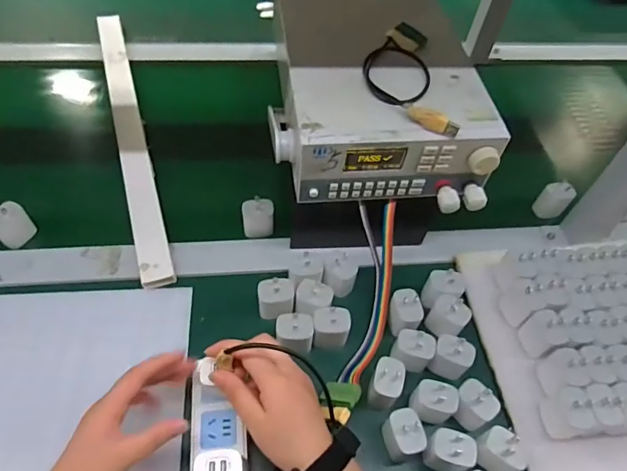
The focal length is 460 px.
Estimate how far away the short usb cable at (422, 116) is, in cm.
50.1
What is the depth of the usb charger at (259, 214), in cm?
62.1
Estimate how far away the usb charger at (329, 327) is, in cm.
52.4
